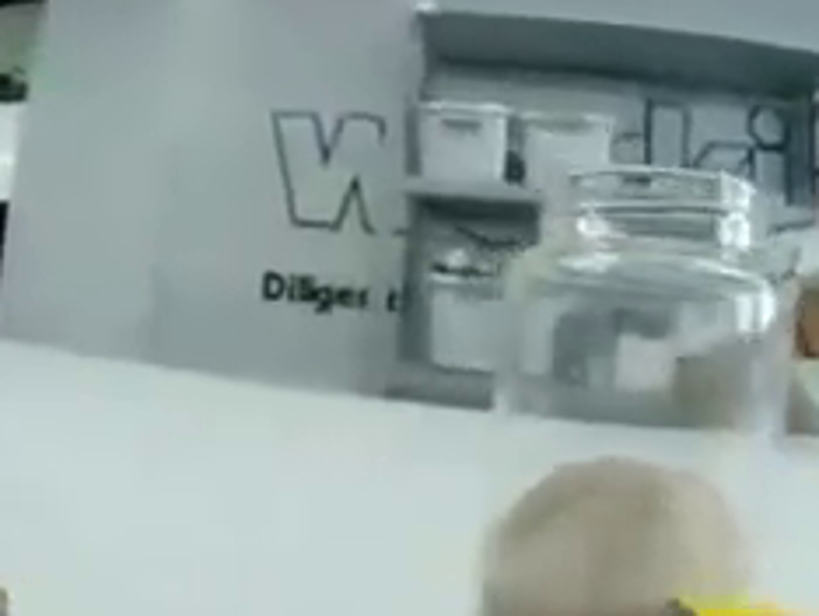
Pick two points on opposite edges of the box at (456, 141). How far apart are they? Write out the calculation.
Real size ≈ 26.5 cm
Endpoints: (418, 141), (505, 141)
Size in pixels = 505 − 418 = 87 px
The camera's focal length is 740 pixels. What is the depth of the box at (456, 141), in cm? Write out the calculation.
Depth = focal length × real size / size in pixels = 740 × 26.5 / 87 = 225.4 cm
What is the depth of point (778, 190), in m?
2.434
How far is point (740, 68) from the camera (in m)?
2.216
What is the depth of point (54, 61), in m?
2.920
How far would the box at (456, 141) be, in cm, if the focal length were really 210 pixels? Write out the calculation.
Depth = focal length × real size / size in pixels = 210 × 26.5 / 87 = 64.0 cm
